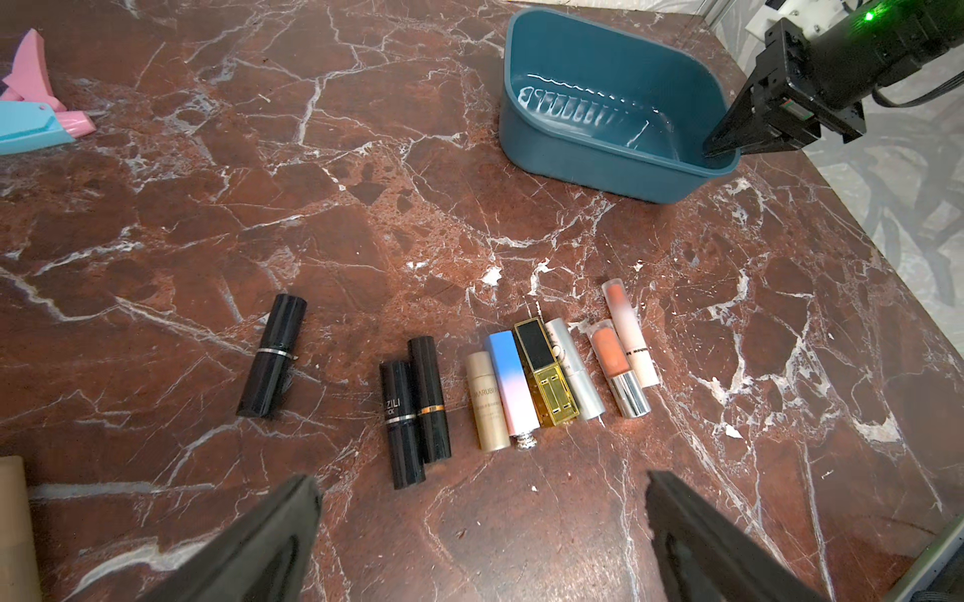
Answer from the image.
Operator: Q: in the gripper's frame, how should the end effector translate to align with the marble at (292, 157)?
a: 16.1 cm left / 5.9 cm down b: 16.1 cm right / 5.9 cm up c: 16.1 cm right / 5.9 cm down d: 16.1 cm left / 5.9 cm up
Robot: d
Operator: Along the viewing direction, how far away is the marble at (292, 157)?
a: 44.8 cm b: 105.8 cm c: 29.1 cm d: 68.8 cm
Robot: c
